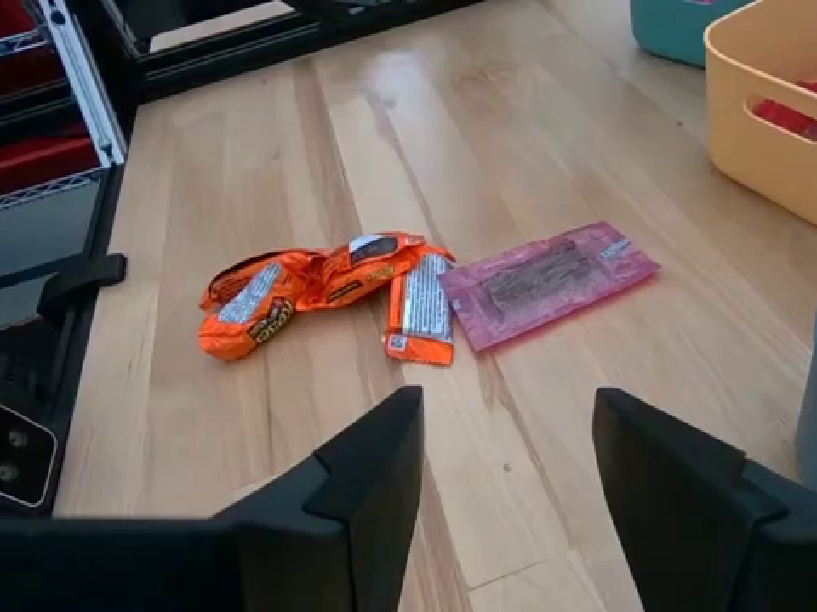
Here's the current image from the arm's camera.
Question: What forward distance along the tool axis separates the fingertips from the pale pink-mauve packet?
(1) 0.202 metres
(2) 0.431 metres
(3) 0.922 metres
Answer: 1

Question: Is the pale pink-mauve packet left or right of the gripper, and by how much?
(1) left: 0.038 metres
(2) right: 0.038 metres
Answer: 2

